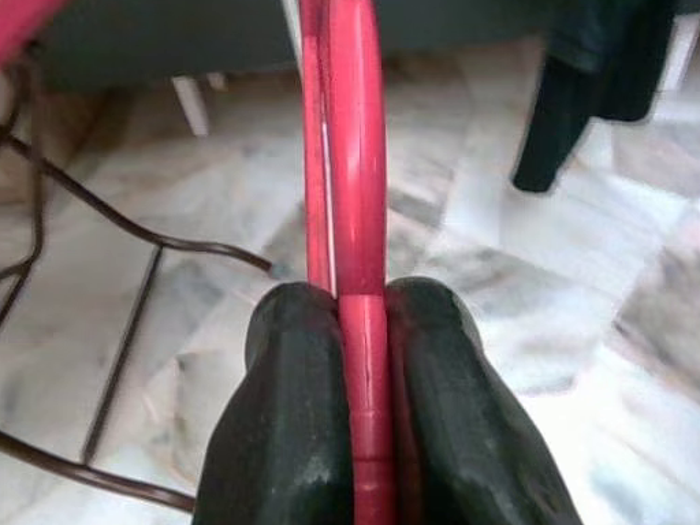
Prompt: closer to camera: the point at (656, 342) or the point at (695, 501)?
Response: point at (695, 501)

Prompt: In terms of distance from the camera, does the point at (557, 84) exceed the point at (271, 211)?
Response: no

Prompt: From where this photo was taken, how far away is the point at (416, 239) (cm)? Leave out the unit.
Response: 101.9

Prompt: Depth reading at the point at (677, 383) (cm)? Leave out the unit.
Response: 78.4

